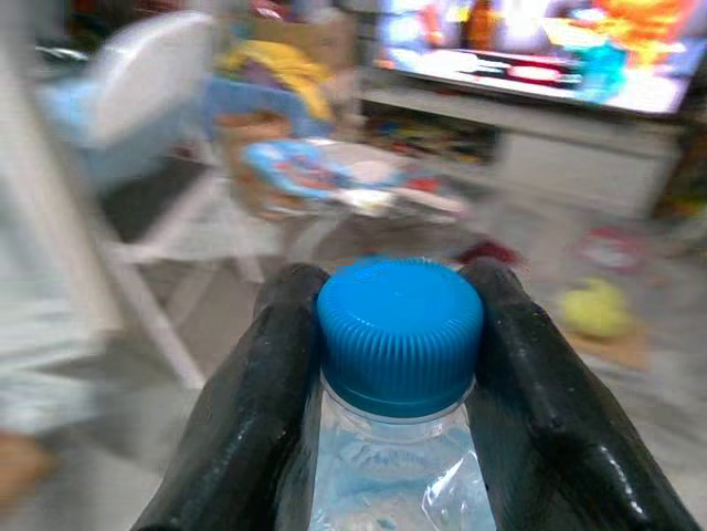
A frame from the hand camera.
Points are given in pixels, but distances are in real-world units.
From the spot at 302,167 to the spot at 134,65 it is 70 cm.
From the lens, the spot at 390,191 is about 122 cm away.
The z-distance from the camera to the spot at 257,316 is 7 cm.
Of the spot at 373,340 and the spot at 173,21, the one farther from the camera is the spot at 173,21.
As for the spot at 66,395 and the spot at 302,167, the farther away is the spot at 302,167.
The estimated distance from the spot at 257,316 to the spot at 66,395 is 116 cm.
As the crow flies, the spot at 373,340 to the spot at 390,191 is 117 cm.
